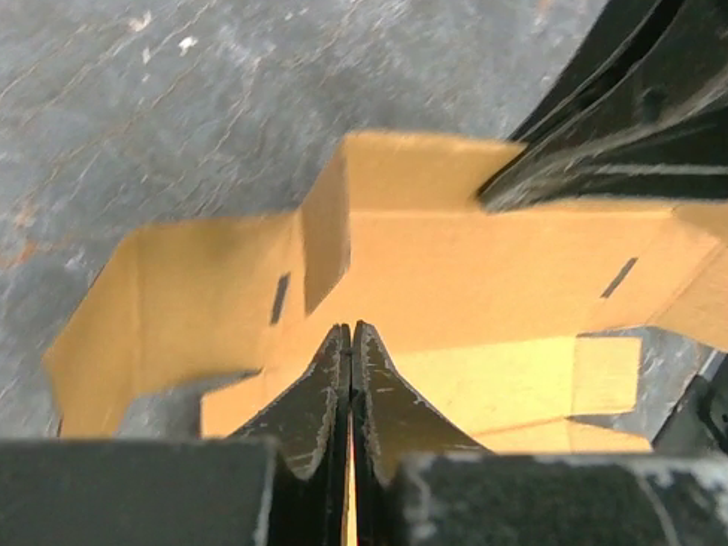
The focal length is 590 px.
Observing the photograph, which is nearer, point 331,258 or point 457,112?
point 331,258

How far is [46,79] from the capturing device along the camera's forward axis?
0.266 m

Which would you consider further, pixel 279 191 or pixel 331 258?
pixel 279 191

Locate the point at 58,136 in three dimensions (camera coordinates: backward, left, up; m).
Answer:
(-0.263, 0.139, 0.062)

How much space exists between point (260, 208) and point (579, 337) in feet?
0.630

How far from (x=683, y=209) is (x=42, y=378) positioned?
0.912 feet

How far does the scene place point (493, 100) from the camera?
1.268 feet

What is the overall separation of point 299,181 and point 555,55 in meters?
0.238

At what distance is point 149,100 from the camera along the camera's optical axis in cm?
28.5

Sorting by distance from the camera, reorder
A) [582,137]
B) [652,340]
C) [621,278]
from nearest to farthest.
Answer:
[582,137], [621,278], [652,340]

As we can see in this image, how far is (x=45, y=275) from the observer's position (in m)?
0.246

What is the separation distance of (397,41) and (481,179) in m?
0.205

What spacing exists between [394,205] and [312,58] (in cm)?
17.4

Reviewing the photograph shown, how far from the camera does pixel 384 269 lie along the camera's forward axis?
8.98 inches

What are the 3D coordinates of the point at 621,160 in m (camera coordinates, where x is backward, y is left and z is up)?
(-0.171, -0.076, 0.033)

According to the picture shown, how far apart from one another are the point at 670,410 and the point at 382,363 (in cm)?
34.4

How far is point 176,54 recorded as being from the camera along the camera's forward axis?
0.976 feet

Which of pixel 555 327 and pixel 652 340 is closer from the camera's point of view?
pixel 555 327

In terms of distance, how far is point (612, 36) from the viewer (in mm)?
145

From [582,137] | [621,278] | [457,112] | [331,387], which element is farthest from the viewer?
[457,112]

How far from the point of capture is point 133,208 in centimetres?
26.9

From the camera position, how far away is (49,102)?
26.4 centimetres

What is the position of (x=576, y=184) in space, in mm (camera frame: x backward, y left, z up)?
(-190, -69, 29)
